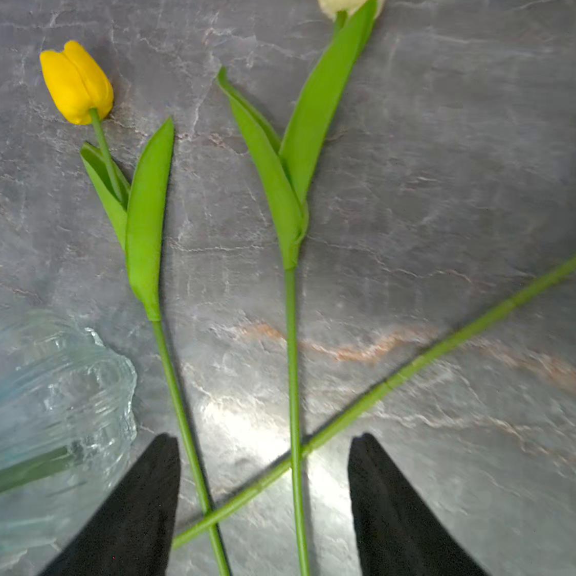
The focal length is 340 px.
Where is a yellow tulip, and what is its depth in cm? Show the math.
Location: (77, 82)
Endpoints: (51, 94), (103, 72)
Span in the image = sqrt((103 - 51)^2 + (94 - 72)^2) = 56 px
Physical span: about 3.2 cm
Depth = focal length * physical span / span in the image = 340 * 3.2 / 56 = 19.4 cm
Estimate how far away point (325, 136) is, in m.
0.186
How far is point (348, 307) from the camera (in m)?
0.179
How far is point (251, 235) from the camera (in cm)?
19.5
